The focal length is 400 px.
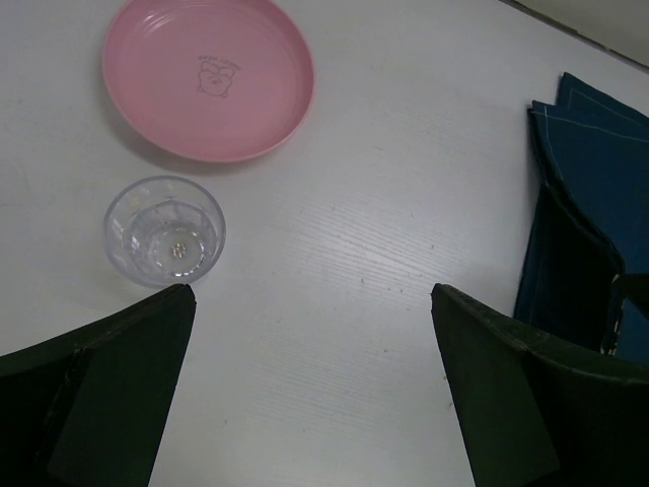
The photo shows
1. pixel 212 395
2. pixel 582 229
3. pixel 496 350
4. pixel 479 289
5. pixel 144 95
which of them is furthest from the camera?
pixel 582 229

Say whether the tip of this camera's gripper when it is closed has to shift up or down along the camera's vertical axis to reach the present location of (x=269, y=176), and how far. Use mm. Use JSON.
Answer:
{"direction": "up", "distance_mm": 90}

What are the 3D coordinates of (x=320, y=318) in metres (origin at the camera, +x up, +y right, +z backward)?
(-0.066, -0.006, -0.384)

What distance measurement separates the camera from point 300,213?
400mm

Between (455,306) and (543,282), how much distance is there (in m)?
0.387

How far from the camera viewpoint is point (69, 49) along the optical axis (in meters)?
0.376

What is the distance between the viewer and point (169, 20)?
399mm

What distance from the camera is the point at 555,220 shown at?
47.1 centimetres

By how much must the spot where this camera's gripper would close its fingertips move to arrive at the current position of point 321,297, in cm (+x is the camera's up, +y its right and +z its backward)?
(-3.1, 0.1, -23.9)

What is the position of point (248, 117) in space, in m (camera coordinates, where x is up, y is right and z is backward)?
(0.135, -0.080, -0.406)

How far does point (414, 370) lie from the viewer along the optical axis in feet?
1.302

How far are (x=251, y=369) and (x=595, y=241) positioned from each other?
41.9 cm

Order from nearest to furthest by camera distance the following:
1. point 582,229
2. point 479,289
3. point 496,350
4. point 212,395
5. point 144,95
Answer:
point 496,350 < point 212,395 < point 144,95 < point 479,289 < point 582,229

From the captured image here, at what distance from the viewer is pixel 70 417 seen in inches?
3.07

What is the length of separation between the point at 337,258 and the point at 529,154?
281mm

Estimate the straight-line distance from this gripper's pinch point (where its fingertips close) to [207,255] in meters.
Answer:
0.246

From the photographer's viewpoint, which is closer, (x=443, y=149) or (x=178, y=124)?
(x=178, y=124)

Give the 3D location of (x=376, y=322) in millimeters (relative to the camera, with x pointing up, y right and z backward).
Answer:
(-73, 49, -397)

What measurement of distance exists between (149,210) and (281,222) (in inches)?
4.83

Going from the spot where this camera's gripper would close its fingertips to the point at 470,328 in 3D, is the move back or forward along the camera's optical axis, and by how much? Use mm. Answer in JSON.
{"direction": "back", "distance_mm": 37}

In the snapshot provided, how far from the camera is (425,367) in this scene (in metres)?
0.400

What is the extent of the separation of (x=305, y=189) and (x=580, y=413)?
1.176 feet

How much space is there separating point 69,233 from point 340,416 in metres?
0.295

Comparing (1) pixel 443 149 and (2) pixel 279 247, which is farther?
(1) pixel 443 149

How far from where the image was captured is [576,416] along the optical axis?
65 millimetres

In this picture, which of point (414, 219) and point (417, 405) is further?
point (414, 219)

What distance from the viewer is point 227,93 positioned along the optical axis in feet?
1.329
